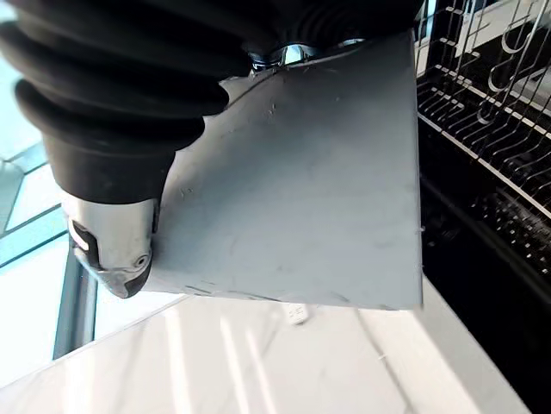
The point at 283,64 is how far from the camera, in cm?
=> 7.8 cm
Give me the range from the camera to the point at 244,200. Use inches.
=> 3.2 in
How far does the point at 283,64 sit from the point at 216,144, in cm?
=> 3.2 cm
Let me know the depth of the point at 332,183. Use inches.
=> 2.8 in
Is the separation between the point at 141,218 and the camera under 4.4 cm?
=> no
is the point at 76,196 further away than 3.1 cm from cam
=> yes
